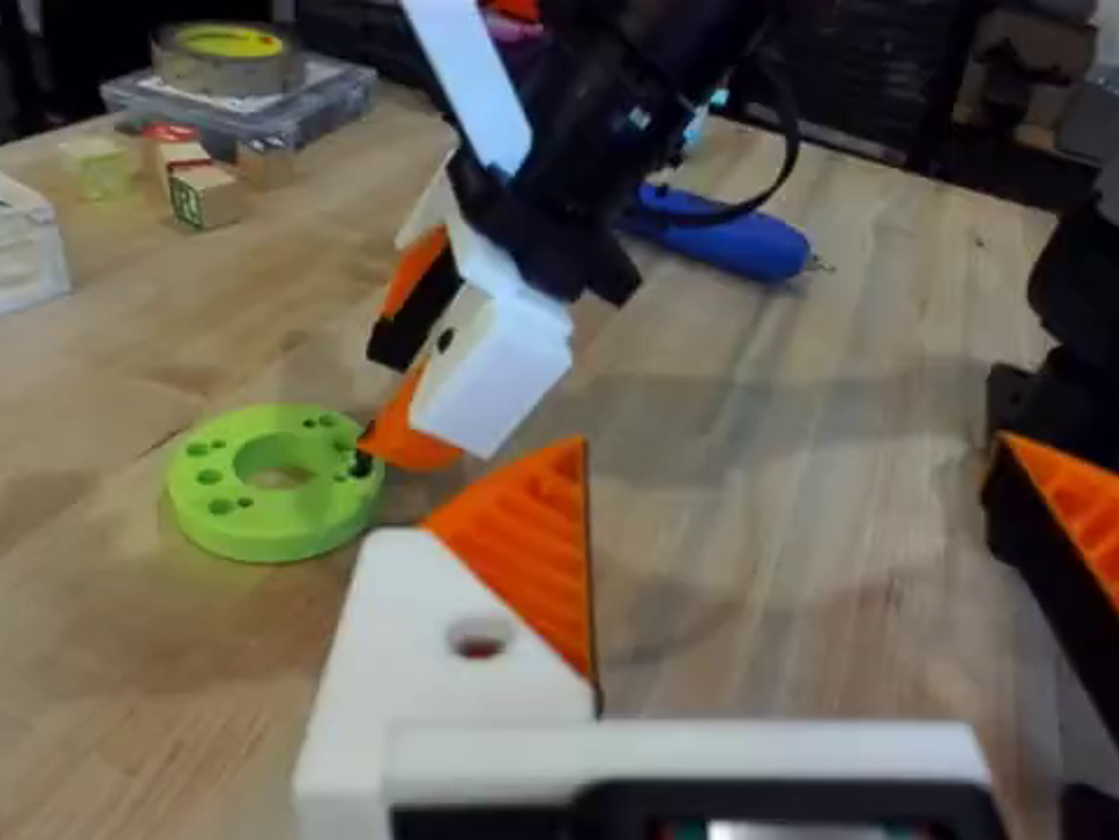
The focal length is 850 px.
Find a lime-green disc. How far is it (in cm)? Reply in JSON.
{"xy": [276, 488], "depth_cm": 38.1}
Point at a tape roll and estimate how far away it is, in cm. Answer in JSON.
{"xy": [217, 59], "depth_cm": 64.1}
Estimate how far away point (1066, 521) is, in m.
0.13
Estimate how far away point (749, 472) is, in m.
0.45
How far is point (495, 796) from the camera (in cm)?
9.5
